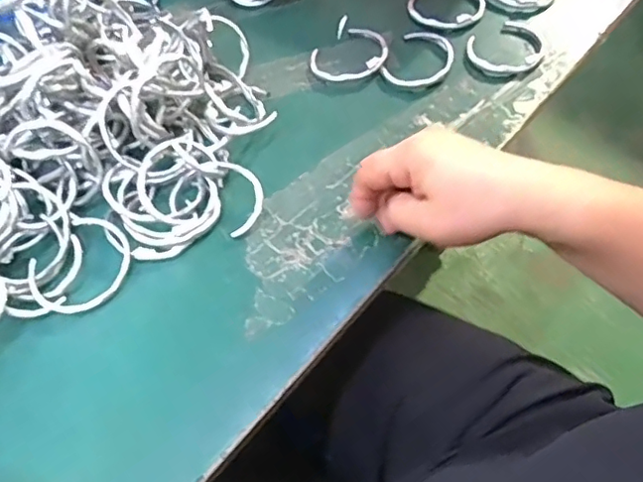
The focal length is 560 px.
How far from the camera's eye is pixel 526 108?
0.44 meters

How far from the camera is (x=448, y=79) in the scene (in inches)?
18.24

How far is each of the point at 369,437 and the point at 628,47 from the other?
4.315 feet

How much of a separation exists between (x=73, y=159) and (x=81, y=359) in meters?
0.14

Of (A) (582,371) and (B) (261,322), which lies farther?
(A) (582,371)

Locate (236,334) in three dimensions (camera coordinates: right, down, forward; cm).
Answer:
(-5.4, 6.0, 35.8)

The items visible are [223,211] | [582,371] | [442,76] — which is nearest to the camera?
[223,211]

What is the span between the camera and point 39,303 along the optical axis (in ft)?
1.18

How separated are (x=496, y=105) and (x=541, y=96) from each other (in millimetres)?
37

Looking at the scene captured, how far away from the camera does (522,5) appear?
492mm

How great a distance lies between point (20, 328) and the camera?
0.36 meters

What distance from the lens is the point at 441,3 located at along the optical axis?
0.51 metres

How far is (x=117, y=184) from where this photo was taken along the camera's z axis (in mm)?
394

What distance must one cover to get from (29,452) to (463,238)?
27.9 cm

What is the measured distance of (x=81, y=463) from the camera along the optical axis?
318mm

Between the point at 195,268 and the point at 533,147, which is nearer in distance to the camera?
the point at 195,268

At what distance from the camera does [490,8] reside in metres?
0.50

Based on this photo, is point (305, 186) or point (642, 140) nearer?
point (305, 186)

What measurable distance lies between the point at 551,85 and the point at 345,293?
0.25 m

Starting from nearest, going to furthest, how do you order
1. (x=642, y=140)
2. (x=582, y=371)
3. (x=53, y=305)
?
(x=53, y=305) → (x=582, y=371) → (x=642, y=140)

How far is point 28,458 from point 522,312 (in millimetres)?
1001

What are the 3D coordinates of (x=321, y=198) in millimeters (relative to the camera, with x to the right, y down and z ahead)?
(0, -31, 409)

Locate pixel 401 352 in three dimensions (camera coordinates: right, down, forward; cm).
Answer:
(6.4, 8.9, 44.7)
